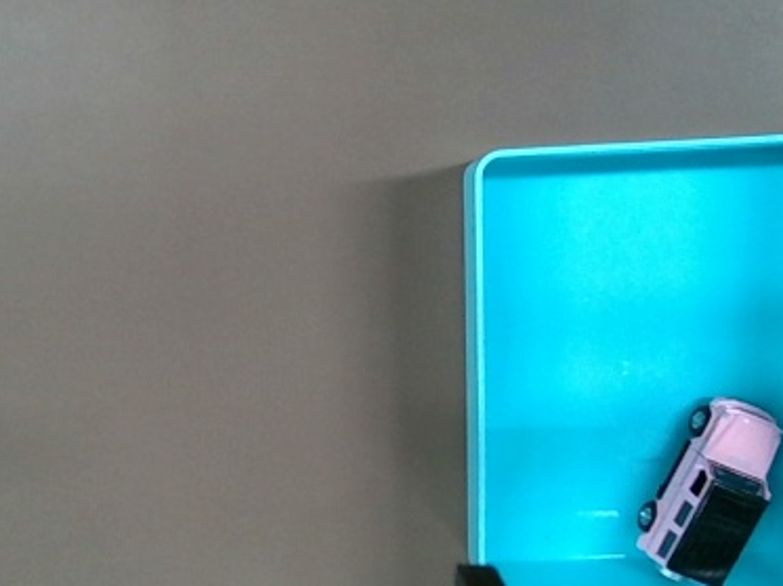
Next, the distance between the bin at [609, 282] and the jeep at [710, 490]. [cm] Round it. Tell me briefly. About 15 centimeters, straight-line.
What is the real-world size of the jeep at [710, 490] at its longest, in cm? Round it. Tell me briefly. Somewhere around 13 centimeters.
